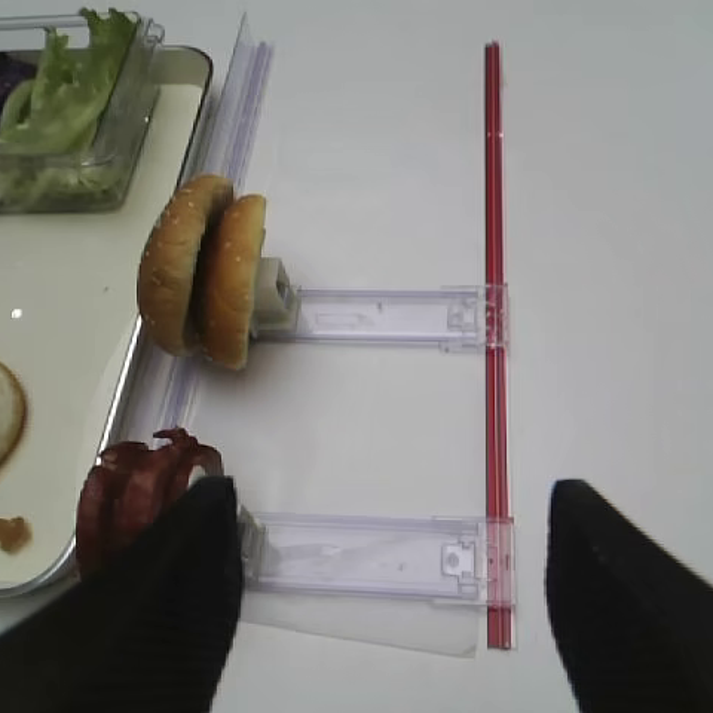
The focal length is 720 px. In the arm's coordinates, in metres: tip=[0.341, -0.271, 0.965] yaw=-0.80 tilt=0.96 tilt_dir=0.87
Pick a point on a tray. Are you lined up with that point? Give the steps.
Tray: pixel (36, 290)
Spot straight below the gripper: (460, 695)
Gap right in the picture: about -0.232 m
Gap up in the picture: about 0.210 m
Picture right, in the arm's axes = (cos(yaw), sin(yaw)) = (cos(-0.80), sin(-0.80)) = (0.697, -0.717)
Picture up, in the arm's axes = (-sin(yaw), cos(yaw)) = (0.717, 0.697)
Move = gap right * picture right + gap up * picture up = -0.232 * (0.697, -0.717) + 0.210 * (0.717, 0.697) = (-0.011, 0.313) m
New position = tip + move = (0.341, -0.271) + (-0.011, 0.313) = (0.330, 0.042) m
Length of the move = sqrt((-0.011)^2 + 0.313^2) = 0.313 m
Lined up (within 0.02 m)? 0.313 >= 0.02, so no
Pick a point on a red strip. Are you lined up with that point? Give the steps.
Red strip: pixel (498, 489)
Spot straight below the gripper: (460, 695)
Gap right in the picture: about 0.022 m
Gap up in the picture: about 0.086 m
Picture right, in the arm's axes = (cos(yaw), sin(yaw)) = (cos(-0.80), sin(-0.80)) = (0.697, -0.717)
Picture up, in the arm's axes = (-sin(yaw), cos(yaw)) = (0.717, 0.697)
Move = gap right * picture right + gap up * picture up = 0.022 * (0.697, -0.717) + 0.086 * (0.717, 0.697) = (0.077, 0.044) m
New position = tip + move = (0.341, -0.271) + (0.077, 0.044) = (0.418, -0.227) m
Length of the move = sqrt(0.077^2 + 0.044^2) = 0.089 m
Lined up (within 0.02 m)? 0.089 >= 0.02, so no
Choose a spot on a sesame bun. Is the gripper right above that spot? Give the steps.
Sesame bun: pixel (193, 208)
Spot straight below the gripper: (460, 695)
Gap right in the picture: about -0.105 m
Gap up in the picture: about 0.187 m
Picture right, in the arm's axes = (cos(yaw), sin(yaw)) = (cos(-0.80), sin(-0.80)) = (0.697, -0.717)
Picture up, in the arm's axes = (-sin(yaw), cos(yaw)) = (0.717, 0.697)
Move = gap right * picture right + gap up * picture up = -0.105 * (0.697, -0.717) + 0.187 * (0.717, 0.697) = (0.061, 0.206) m
New position = tip + move = (0.341, -0.271) + (0.061, 0.206) = (0.402, -0.065) m
Length of the move = sqrt(0.061^2 + 0.206^2) = 0.215 m
Lined up (within 0.02 m)? 0.215 >= 0.02, so no
